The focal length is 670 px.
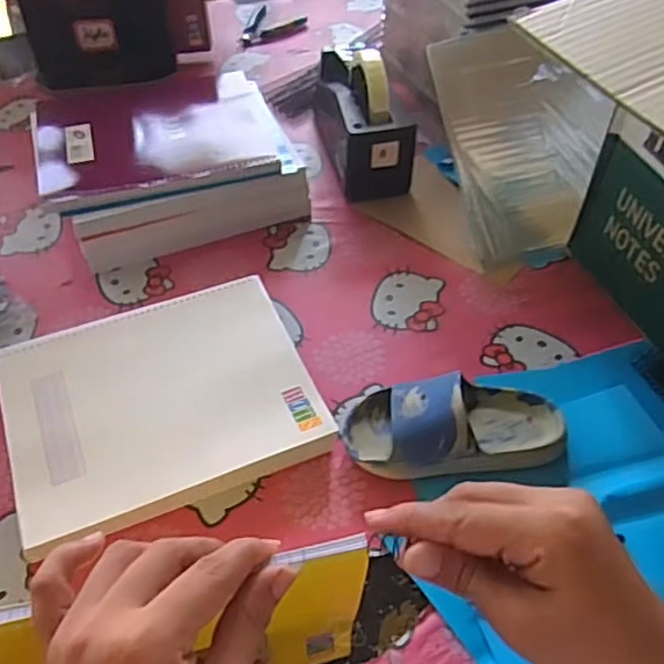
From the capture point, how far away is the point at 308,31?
1059 millimetres

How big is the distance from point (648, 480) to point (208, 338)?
0.387m

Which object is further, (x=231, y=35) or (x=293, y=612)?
(x=231, y=35)

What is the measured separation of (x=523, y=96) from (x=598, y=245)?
185mm

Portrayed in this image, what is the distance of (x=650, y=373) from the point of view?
0.611m

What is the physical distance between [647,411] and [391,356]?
226 millimetres

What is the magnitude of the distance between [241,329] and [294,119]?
0.403m

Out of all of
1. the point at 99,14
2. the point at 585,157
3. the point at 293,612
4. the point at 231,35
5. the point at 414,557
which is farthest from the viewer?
the point at 231,35

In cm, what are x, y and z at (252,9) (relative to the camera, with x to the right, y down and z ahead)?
(-13.1, -52.7, 110.0)

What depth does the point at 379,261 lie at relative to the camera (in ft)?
2.350

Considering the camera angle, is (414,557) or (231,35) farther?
(231,35)

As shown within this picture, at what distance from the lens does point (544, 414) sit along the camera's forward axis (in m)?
0.563

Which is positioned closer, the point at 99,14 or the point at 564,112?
the point at 564,112

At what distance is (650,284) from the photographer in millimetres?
610

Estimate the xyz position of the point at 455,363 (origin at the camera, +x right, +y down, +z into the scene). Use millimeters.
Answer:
(116, 29, 626)

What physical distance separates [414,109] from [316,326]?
1.265 feet

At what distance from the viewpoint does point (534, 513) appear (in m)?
0.265

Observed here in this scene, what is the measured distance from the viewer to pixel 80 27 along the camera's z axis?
3.024ft

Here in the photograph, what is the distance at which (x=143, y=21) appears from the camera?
936 millimetres

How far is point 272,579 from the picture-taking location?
0.281 m

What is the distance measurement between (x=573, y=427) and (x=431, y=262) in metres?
0.235

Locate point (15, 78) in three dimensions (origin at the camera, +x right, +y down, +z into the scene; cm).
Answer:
(-46.2, -37.1, 97.1)

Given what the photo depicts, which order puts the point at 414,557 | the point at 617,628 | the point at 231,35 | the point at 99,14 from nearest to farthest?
the point at 617,628 < the point at 414,557 < the point at 99,14 < the point at 231,35
